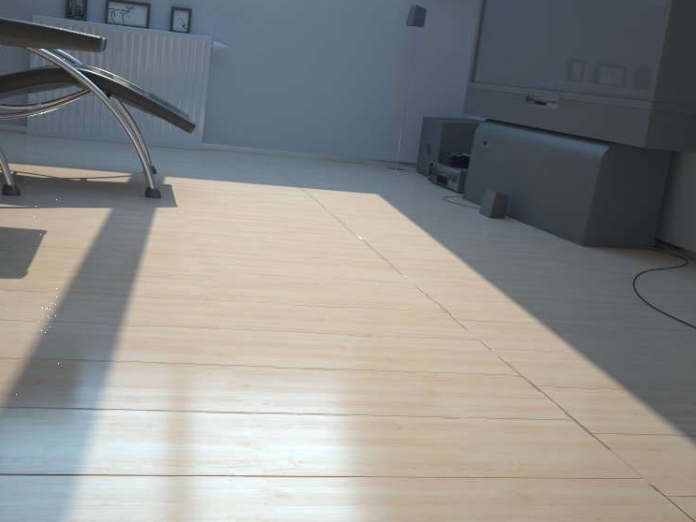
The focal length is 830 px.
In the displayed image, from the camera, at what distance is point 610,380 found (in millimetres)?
2098

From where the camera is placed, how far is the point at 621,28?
12.5 ft

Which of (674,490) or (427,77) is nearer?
(674,490)

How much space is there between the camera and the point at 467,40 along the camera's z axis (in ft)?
20.6

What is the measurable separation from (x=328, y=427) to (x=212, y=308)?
0.75 meters

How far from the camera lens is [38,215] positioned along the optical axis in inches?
122

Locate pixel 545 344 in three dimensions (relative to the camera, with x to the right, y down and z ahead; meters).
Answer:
(0.54, 0.23, 2.32)

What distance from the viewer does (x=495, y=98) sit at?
479 cm

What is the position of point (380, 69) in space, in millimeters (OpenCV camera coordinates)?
(240, -1428, 6160)

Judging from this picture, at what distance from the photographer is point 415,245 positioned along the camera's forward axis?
3449 mm

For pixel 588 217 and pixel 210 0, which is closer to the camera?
pixel 588 217

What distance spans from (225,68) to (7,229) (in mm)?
3327

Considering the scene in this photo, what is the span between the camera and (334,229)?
3567mm

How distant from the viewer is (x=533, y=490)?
4.82 ft

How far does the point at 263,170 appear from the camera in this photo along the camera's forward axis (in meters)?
5.19

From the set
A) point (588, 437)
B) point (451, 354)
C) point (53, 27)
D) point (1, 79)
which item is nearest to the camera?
point (588, 437)

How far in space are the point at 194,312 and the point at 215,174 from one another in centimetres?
268

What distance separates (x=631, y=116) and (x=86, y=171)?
2.69 metres

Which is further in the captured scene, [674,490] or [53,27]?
[53,27]

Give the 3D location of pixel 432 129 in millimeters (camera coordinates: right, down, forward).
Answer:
(598, -931, 5881)

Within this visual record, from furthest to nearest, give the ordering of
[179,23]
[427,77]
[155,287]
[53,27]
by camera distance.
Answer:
[427,77] > [179,23] > [53,27] > [155,287]

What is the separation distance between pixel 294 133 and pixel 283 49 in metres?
0.62

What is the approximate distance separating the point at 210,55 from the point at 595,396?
14.4ft
